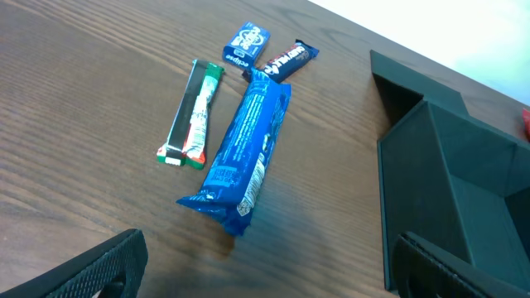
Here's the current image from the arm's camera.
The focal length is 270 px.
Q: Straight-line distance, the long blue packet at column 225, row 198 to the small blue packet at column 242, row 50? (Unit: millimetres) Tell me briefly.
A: Around 205 mm.
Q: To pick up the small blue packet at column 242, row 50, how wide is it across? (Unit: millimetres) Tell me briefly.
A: 37 mm wide.
